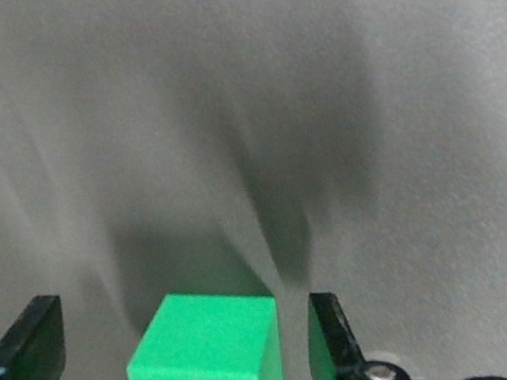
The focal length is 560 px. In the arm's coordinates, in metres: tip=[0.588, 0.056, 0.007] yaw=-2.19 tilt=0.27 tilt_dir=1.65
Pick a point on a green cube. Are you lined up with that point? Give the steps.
Green cube: at (204, 370)
Where the gripper would land: (186, 342)
Error right in the image ≈ 0.011 m
Error up in the image ≈ 0.012 m, ignoring height (the point only appears below the landing spot because of the viewpoint)
Image right, in the arm's axes = (cos(yaw), sin(yaw)) = (cos(-2.19), sin(-2.19)) = (-0.580, -0.814)
Image up, in the arm's axes = (-sin(yaw), cos(yaw)) = (0.814, -0.580)
Move = error right · image right + error up · image up = 0.011 · (-0.580, -0.814) + 0.012 · (0.814, -0.580) = (0.003, -0.016) m
Target = tip + move = (0.588, 0.056) + (0.003, -0.016) = (0.591, 0.040) m
Length of the move = √(0.003² + (-0.016)²) = 0.016 m
Lined up (within 0.02 m)? 0.016 < 0.02, so yes
